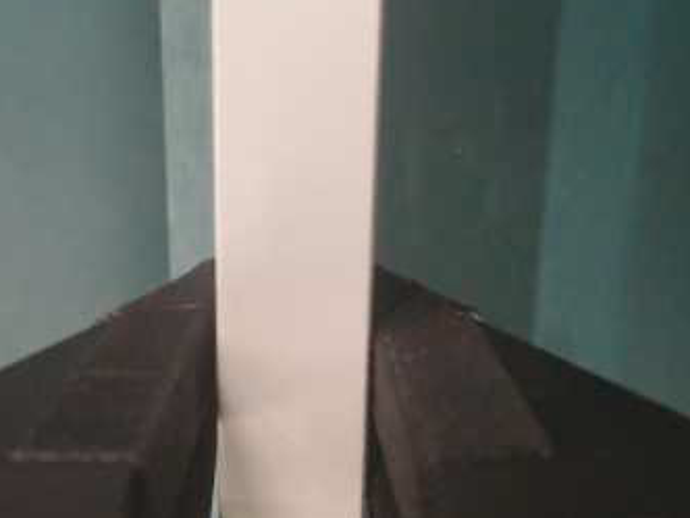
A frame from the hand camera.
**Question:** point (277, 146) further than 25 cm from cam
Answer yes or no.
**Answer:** no

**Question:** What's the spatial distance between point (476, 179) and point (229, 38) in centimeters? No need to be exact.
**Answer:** 10

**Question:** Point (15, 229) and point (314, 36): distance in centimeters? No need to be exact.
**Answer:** 11

